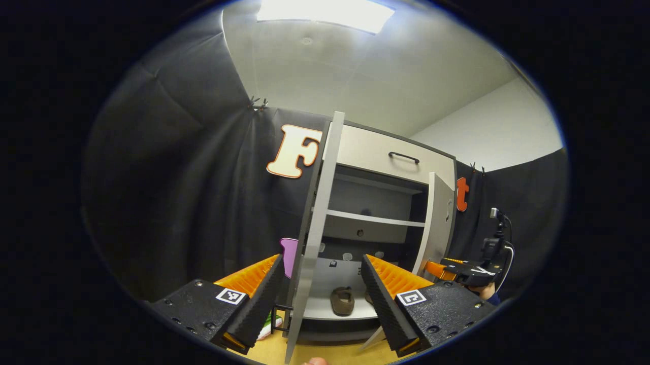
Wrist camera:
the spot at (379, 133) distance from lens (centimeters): 48
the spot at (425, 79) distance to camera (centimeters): 114
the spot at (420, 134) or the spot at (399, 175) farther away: spot at (420, 134)
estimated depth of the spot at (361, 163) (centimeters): 44
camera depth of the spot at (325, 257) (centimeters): 65
